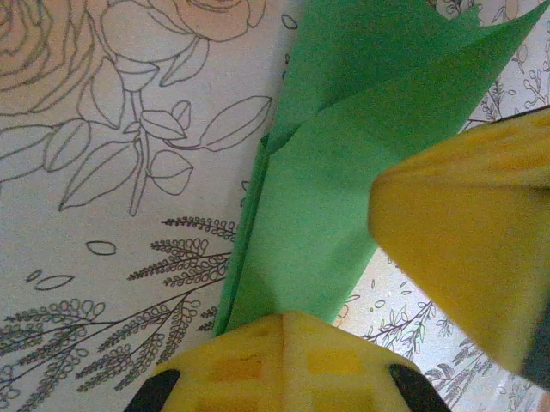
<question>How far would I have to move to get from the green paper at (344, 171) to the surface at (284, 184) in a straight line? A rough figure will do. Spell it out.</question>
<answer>Nineteen millimetres.</answer>
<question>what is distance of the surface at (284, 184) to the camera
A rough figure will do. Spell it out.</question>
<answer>Eighty-four millimetres.</answer>
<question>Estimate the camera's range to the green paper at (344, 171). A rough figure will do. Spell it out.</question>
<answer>Ninety-three millimetres.</answer>
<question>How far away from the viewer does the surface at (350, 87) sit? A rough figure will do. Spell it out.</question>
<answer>Ninety millimetres.</answer>
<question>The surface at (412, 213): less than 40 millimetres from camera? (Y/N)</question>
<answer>N.</answer>
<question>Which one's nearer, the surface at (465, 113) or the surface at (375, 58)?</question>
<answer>The surface at (375, 58).</answer>
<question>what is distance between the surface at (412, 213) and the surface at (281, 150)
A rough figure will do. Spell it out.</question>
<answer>Thirty-four millimetres.</answer>
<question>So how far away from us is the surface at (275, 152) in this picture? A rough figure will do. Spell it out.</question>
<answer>Eighty-two millimetres.</answer>
